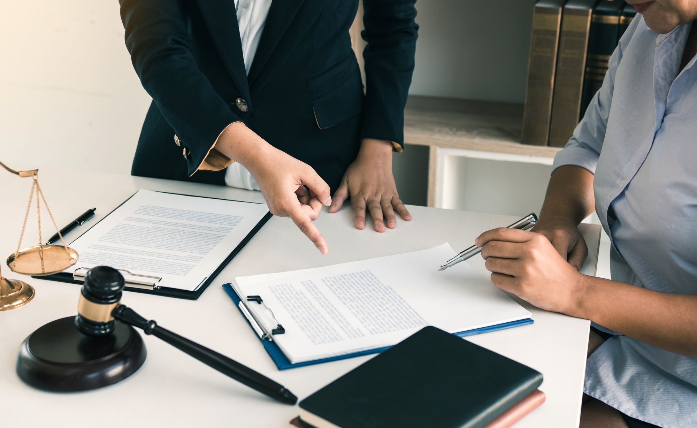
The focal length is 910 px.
| nearest pick (the silver fountain pen near [478, 249], the blue clipboard near [287, 364]) | The blue clipboard |
| camera proximity pixel [131, 349] vs the black clipboard near [163, 288] | Pixel [131, 349] |
| pixel [205, 319] observed depth | 0.96 m |
| Euclidean distance pixel [220, 67] to the black clipboard near [163, 288] | 0.38 m |
| distant one of pixel [220, 67], pixel [536, 279] | Pixel [220, 67] |
